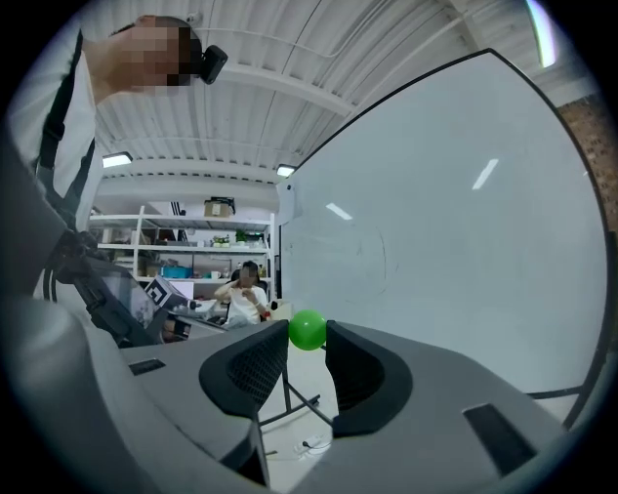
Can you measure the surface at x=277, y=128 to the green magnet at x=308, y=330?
Roughly 8 feet in a straight line.
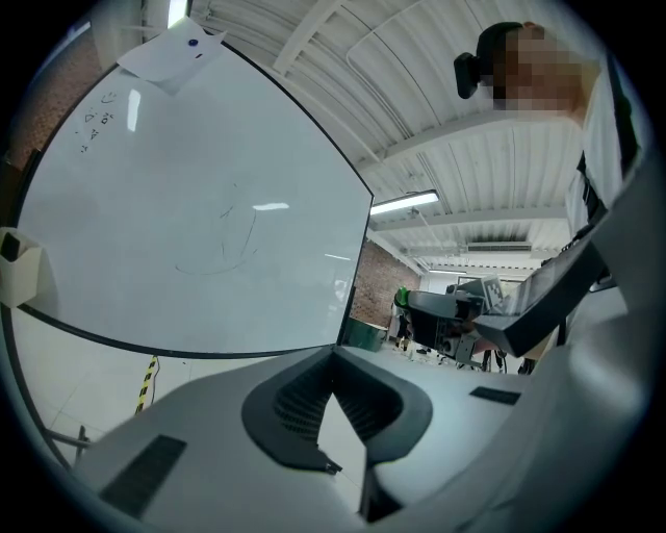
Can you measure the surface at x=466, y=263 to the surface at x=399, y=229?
Roughly 11 feet in a straight line.
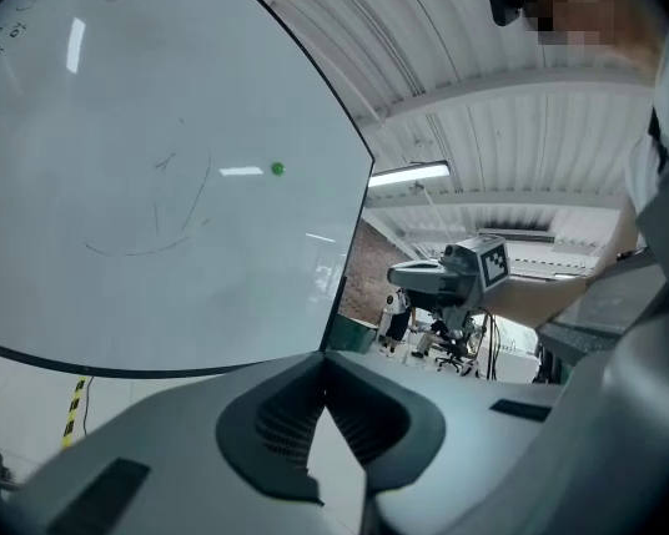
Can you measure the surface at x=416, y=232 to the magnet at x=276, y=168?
Roughly 16 feet in a straight line.
